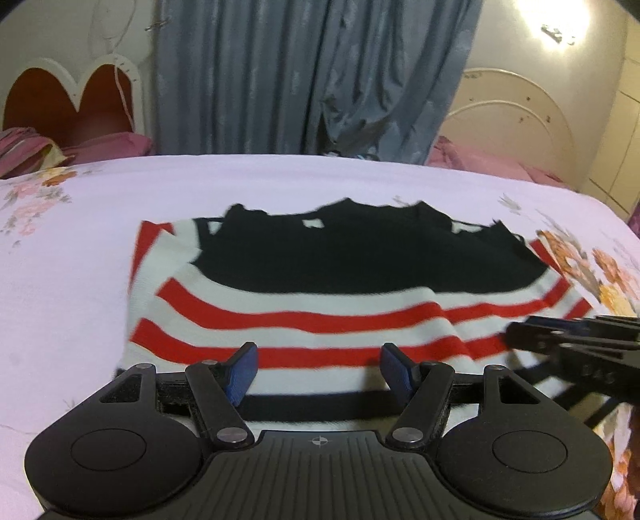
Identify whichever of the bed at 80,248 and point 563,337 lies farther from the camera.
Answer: The bed at 80,248 is the farther one.
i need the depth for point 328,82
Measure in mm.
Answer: Point 328,82 sits about 1128 mm away.
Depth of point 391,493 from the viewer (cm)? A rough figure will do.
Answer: Around 4 cm.
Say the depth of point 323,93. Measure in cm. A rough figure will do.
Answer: Estimated at 117 cm.
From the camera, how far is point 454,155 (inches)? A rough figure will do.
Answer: Roughly 55 in.
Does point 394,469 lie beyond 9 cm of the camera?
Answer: no
